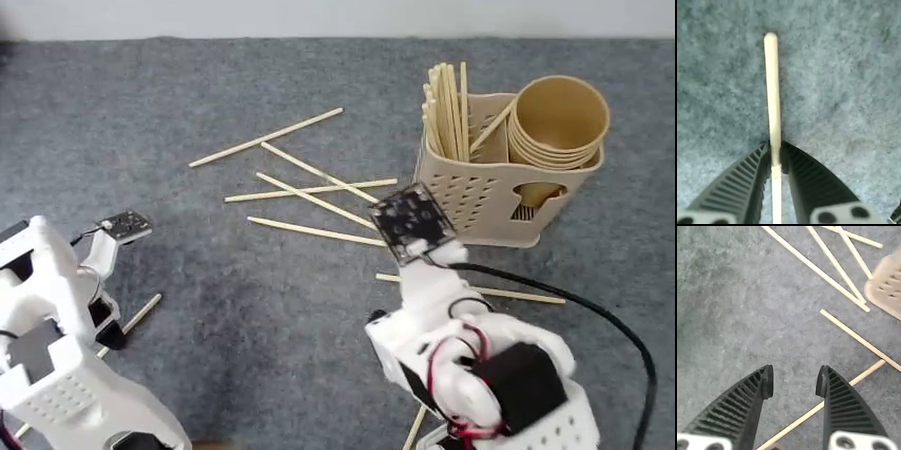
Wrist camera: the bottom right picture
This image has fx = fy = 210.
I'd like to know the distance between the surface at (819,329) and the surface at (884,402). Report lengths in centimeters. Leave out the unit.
11.9

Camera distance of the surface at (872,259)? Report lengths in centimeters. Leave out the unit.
27.9

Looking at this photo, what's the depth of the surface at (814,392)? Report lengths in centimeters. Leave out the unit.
25.9

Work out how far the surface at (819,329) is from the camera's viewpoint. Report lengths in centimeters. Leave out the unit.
26.9

